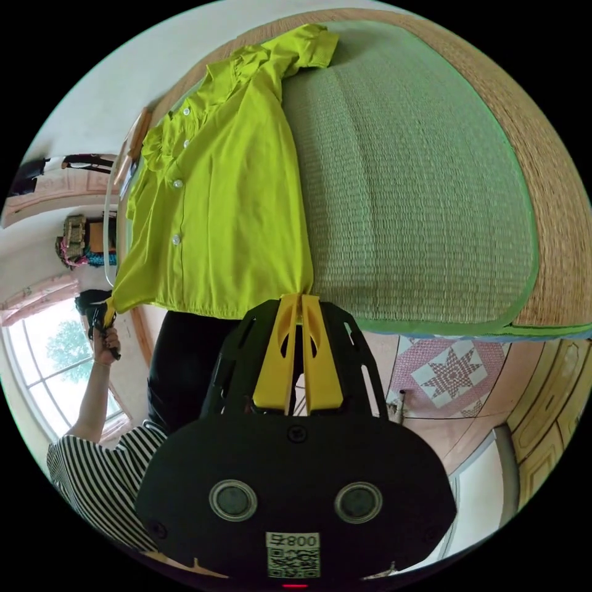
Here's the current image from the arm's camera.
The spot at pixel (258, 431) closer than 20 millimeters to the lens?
No
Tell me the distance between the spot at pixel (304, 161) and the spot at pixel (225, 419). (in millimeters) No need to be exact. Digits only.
270
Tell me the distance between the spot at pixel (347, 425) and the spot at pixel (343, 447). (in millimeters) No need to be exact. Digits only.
8
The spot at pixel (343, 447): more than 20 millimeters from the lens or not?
Yes
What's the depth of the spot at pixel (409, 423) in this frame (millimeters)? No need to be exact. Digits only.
909
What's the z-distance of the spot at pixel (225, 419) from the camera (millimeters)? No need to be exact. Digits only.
47
